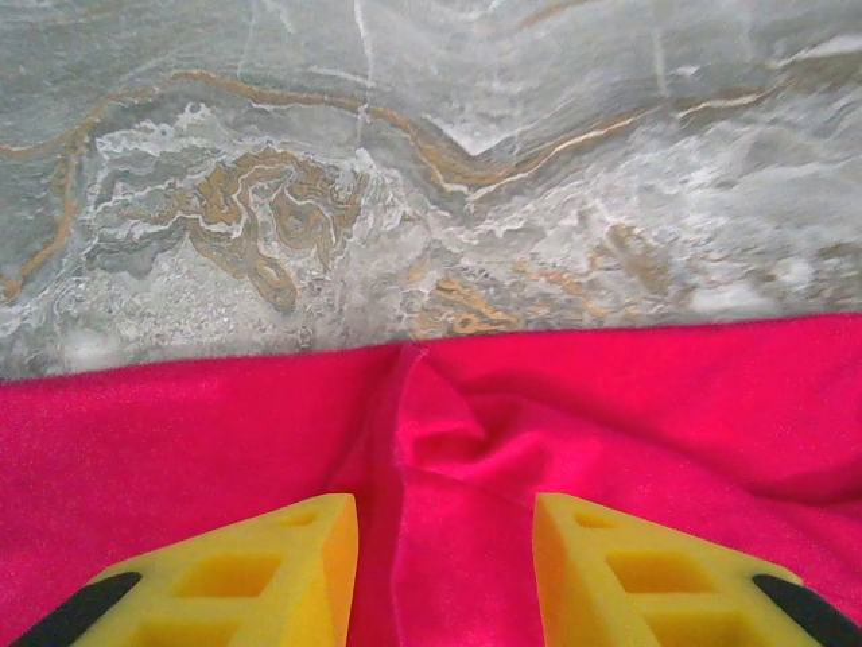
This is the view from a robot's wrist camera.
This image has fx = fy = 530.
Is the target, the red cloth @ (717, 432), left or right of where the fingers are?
right
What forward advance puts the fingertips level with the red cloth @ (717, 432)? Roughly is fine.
0.09 meters
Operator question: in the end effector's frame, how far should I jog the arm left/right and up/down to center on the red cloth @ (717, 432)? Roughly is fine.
right 0.10 meters; down 0.05 meters
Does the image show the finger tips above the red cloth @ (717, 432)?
no
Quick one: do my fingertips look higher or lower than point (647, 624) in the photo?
higher
